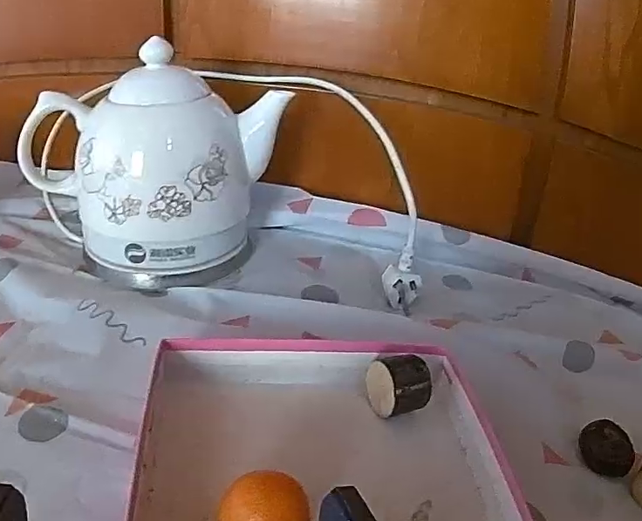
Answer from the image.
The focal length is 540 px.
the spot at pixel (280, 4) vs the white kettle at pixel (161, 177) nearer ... the white kettle at pixel (161, 177)
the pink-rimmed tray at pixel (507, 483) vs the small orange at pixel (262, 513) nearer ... the small orange
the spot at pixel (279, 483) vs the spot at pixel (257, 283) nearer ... the spot at pixel (279, 483)
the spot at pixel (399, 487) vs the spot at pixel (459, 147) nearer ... the spot at pixel (399, 487)
